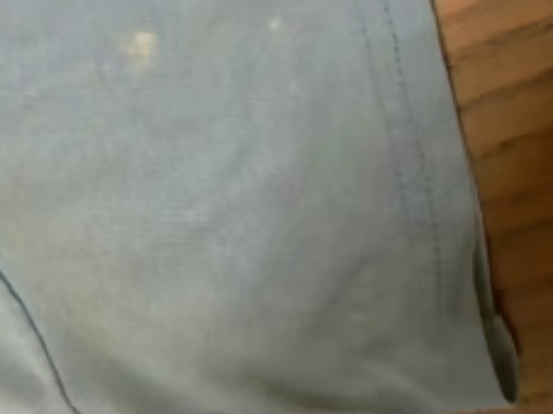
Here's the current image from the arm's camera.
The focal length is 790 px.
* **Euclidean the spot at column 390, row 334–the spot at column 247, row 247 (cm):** 4.0
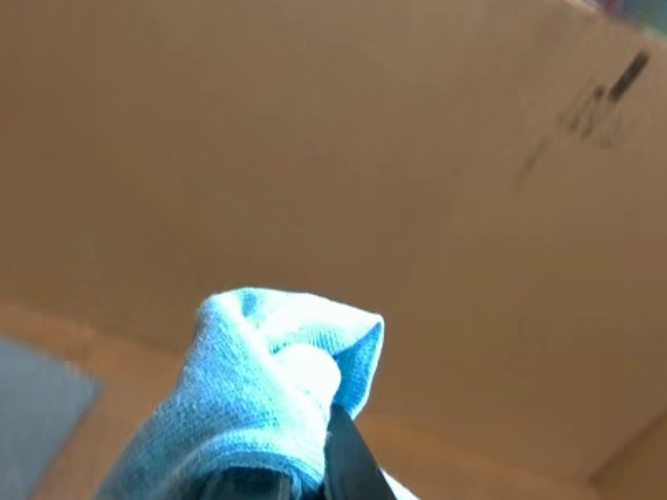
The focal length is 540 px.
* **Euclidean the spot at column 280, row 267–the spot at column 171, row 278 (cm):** 17.2
